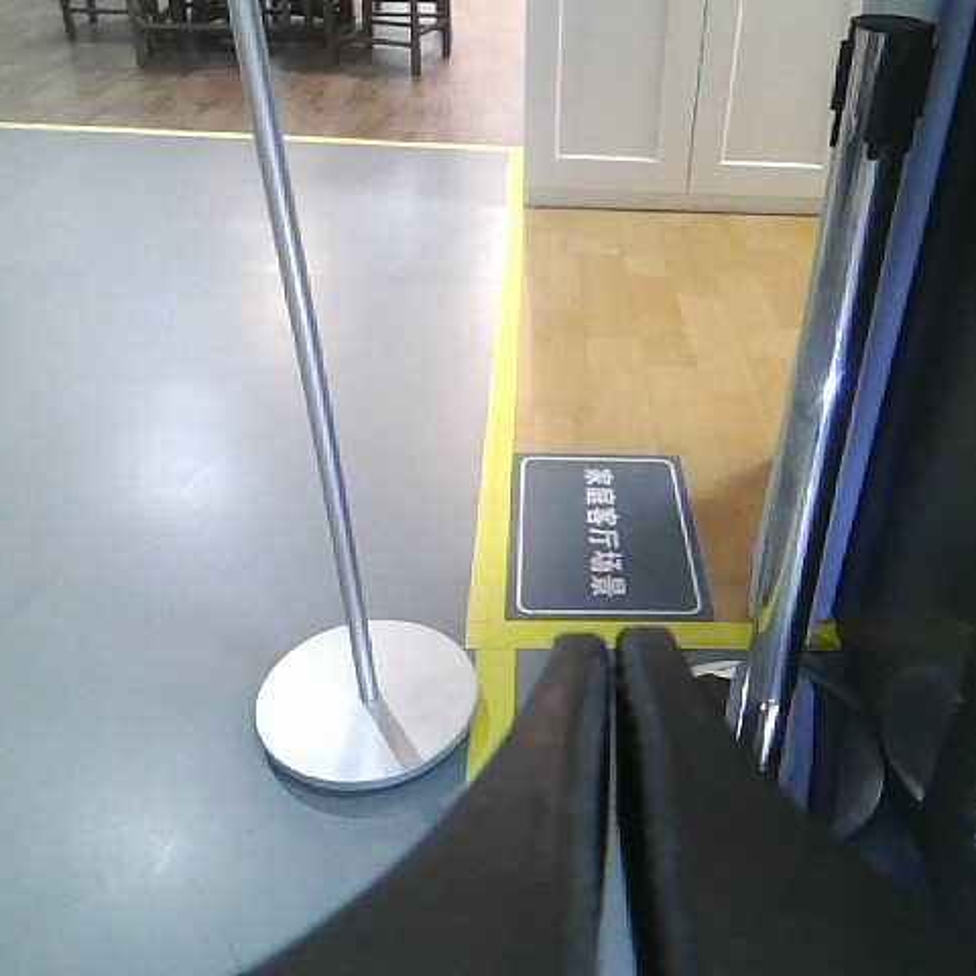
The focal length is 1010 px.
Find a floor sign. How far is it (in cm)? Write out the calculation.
Position in the image: (606, 537)
Endpoints: (516, 535), (695, 538)
Apparent size = sqrt((695 - 516)^2 + (538 - 535)^2) = 179 px
Physical size: about 29.3 cm
Distance = focal length * physical size / apparent size = 1010 * 29.3 / 179 = 165.3 cm
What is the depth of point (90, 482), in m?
1.719
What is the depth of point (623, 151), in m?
2.955
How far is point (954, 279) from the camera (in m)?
1.052
